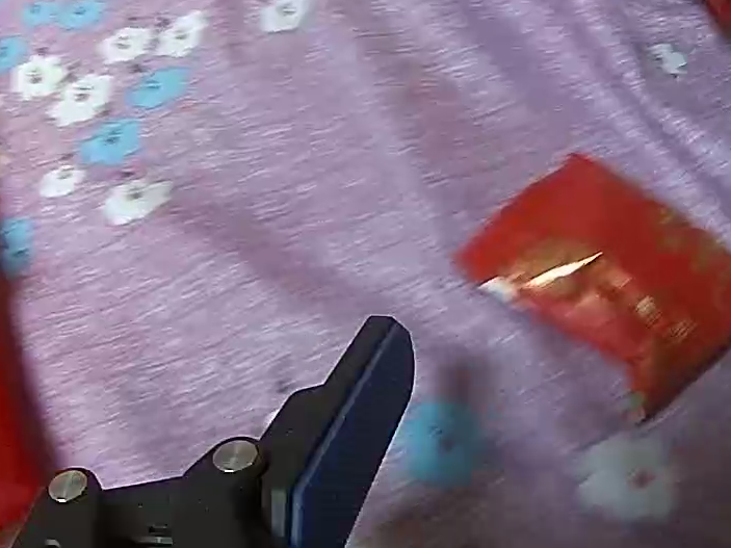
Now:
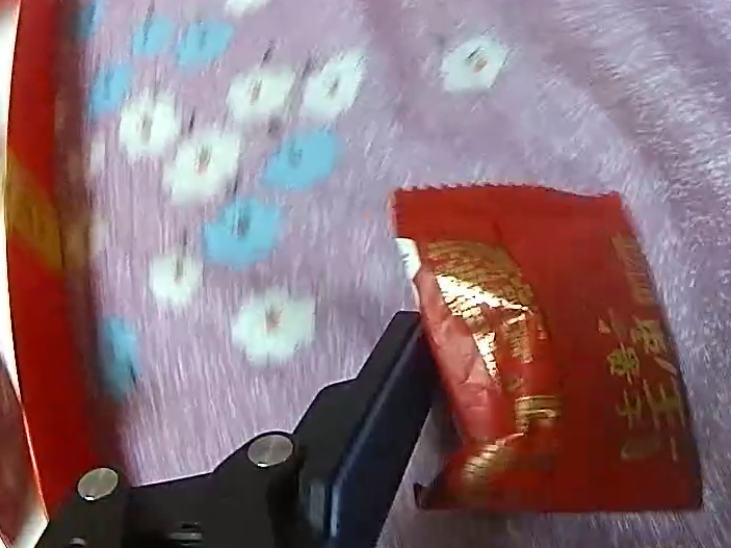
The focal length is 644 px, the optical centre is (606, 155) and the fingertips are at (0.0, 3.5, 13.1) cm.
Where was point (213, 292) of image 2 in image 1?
[90, 186]
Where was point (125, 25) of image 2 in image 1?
[15, 6]
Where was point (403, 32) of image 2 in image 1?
out of view
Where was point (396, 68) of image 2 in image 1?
[228, 19]
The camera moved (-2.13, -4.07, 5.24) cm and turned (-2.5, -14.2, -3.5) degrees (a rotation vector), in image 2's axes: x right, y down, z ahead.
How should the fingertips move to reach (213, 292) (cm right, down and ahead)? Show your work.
Same point in image 1: (90, 186)
Lens distortion: too large to triangulate
Depth by eye ≈ 13.6 cm
Right of the camera ≈ -9.8 cm
Down from the camera ≈ 3.4 cm
From the fingertips = (right, down, depth) - fingertips = (-9.8, 3.4, 13.6) - (0.0, 3.5, 13.1) = (-9.8, -0.1, 0.5) cm
If I closed now, would that point be between the fingertips? no
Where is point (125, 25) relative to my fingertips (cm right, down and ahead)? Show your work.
Same point in image 1: (15, 6)
Lens distortion: too large to triangulate
Depth by eye ≈ 18.5 cm
Right of the camera ≈ -17.8 cm
Down from the camera ≈ -4.8 cm
From the fingertips = (right, down, depth) - fingertips = (-17.8, -4.8, 18.5) - (0.0, 3.5, 13.1) = (-17.8, -8.3, 5.4) cm
If I closed now, would that point be between the fingertips? no
